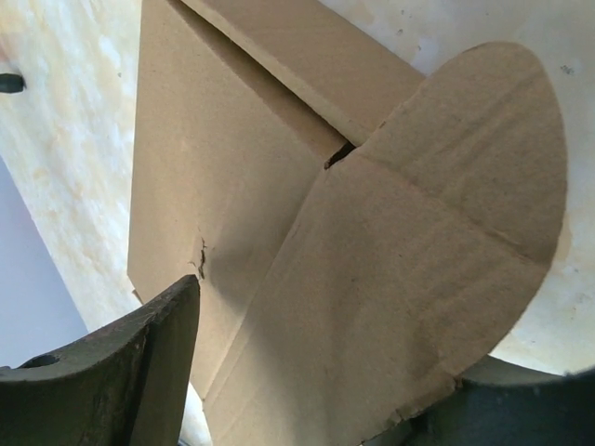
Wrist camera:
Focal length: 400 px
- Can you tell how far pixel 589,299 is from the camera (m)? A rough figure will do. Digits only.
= 0.12
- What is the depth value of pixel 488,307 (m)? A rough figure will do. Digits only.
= 0.07
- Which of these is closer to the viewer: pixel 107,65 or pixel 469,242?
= pixel 469,242
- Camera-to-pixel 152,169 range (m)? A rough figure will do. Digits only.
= 0.16
